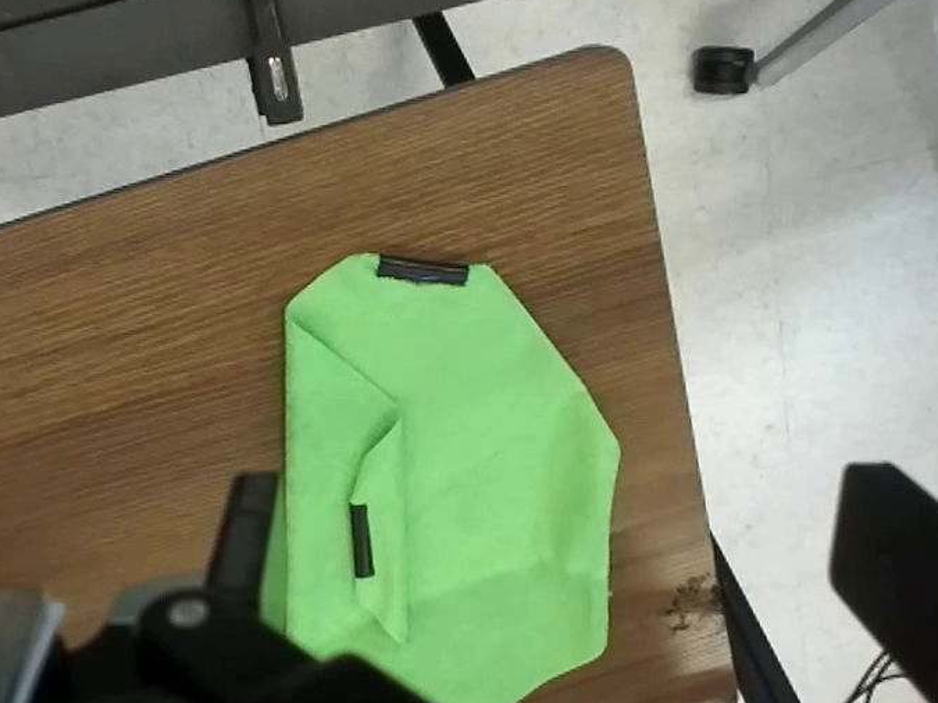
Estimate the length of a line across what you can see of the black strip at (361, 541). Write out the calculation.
Actual span ≈ 4.3 cm
Endpoints: (358, 504), (364, 577)
Span in pixels = sqrt((364 - 358)^2 + (577 - 504)^2) = 73 px
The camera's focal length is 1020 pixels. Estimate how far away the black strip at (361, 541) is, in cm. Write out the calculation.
Distance = focal length * actual span / span in pixels = 1020 * 4.3 / 73 = 60.1 cm
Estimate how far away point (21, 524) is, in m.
0.569
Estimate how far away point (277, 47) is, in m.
0.470
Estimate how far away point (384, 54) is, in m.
1.144
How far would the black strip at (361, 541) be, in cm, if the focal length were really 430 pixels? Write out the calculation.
Distance = focal length * actual span / span in pixels = 430 * 4.3 / 73 = 25.3 cm
